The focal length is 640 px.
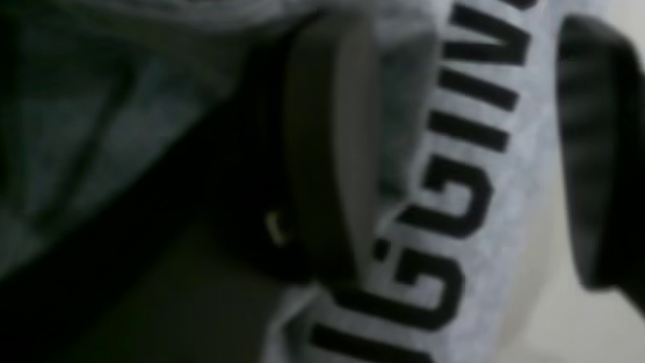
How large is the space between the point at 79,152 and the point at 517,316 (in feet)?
0.461

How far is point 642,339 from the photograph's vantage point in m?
0.202

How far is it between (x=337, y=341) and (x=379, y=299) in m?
0.015

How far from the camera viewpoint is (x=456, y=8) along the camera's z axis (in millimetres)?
159

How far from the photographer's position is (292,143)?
88 millimetres

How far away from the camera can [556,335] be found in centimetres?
20.6

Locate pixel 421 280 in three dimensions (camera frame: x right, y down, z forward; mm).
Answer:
(25, 25, 162)

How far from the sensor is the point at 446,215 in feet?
0.527

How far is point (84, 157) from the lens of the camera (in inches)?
7.72

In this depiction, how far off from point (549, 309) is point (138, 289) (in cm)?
16.7

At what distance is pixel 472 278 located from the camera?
0.533ft

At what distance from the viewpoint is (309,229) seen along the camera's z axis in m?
0.093

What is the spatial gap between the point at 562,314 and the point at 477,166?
0.252 ft

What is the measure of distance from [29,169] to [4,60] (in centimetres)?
3.1

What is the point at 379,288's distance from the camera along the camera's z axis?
16.4 cm

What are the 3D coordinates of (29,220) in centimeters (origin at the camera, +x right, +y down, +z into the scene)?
(-7.9, 1.0, 20.3)

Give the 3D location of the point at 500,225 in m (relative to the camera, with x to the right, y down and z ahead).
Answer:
(0.046, 0.012, 0.163)
